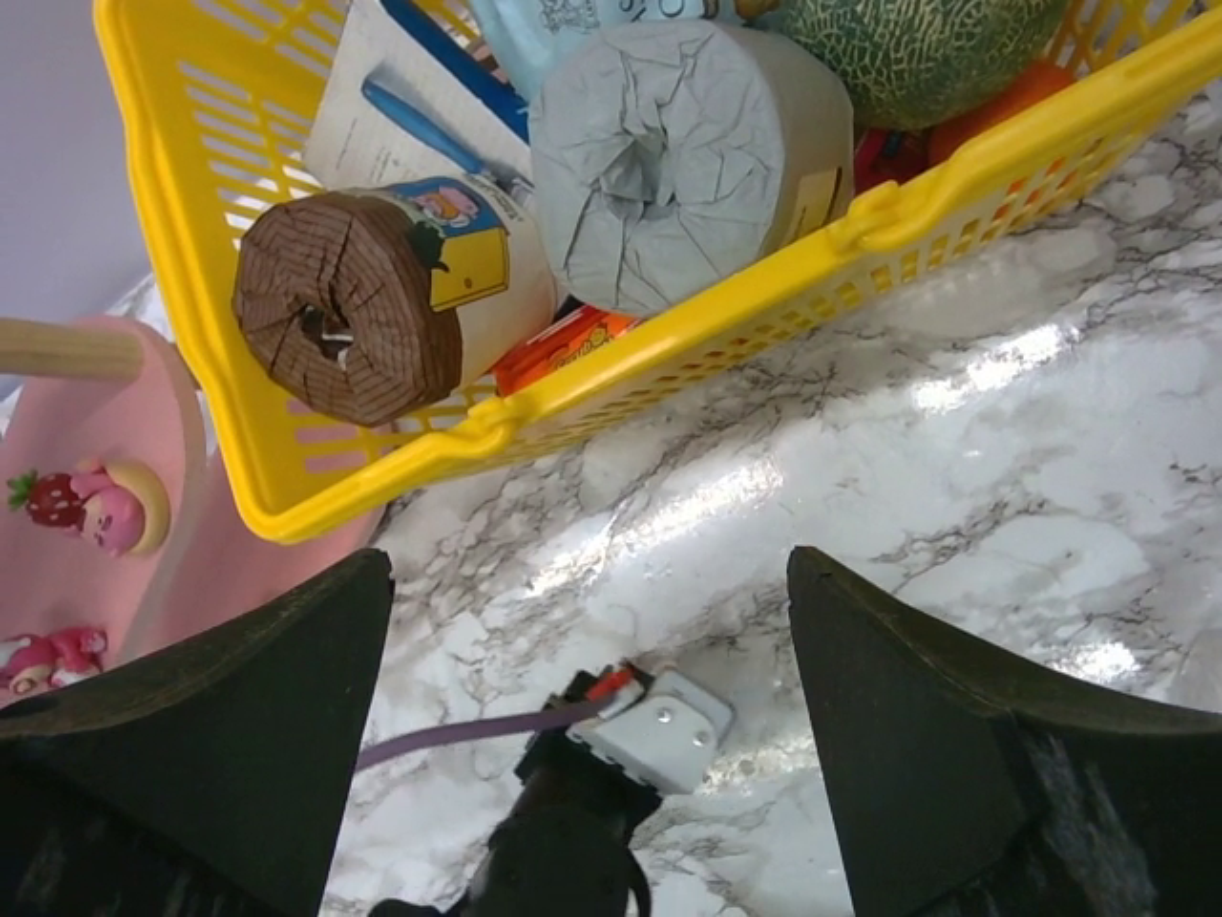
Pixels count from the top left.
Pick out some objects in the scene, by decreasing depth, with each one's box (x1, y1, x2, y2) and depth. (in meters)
yellow plastic basket: [95, 0, 1222, 543], 0.423 m
strawberry figurine: [8, 470, 86, 531], 0.410 m
red orange packet: [493, 306, 643, 397], 0.384 m
brown wrapped toilet roll: [233, 193, 464, 426], 0.331 m
green melon: [777, 0, 1067, 130], 0.304 m
gray wrapped toilet roll: [529, 21, 853, 317], 0.273 m

